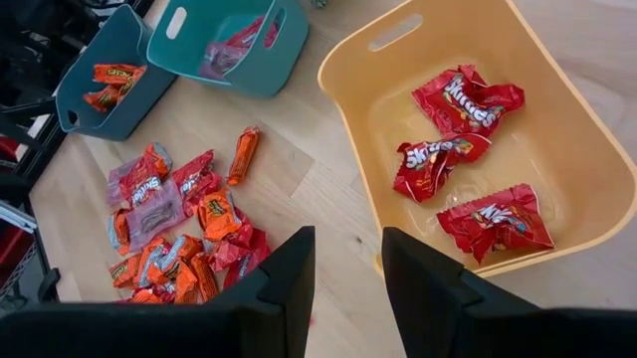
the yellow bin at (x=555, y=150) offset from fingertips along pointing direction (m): 0.12
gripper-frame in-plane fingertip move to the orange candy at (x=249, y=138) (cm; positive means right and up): (-9, -3)
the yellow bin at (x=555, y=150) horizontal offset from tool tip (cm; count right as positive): 15
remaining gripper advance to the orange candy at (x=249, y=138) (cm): 27
